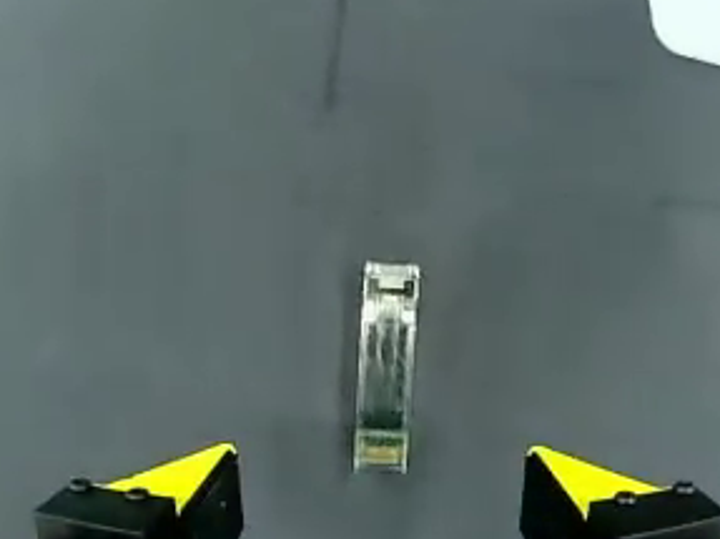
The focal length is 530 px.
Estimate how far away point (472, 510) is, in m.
0.14
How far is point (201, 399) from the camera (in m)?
0.14
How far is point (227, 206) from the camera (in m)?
0.15
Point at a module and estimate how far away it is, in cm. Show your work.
Pixel: (387, 367)
Endpoints: (379, 469), (392, 263)
Apparent span = √((392 - 379)² + (469 - 263)²) = 206 px
Actual span ≈ 5.8 cm
Depth = focal length · actual span / apparent span = 530 · 5.8 / 206 = 14.9 cm
